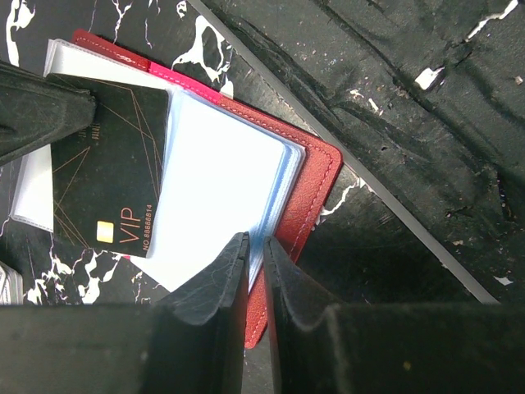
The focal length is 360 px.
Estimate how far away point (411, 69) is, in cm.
12.2
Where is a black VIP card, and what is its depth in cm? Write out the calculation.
Pixel: (107, 158)
Endpoints: (93, 247), (109, 82)
Apparent size = √((109 - 93)² + (247 - 82)²) = 166 px
Physical size ≈ 8.4 cm
Distance from the camera = focal length × physical size / apparent size = 360 × 8.4 / 166 = 18.2 cm
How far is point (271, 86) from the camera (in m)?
0.146
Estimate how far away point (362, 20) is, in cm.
12.7
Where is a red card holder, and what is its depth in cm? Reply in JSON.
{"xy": [321, 166], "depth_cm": 13.6}
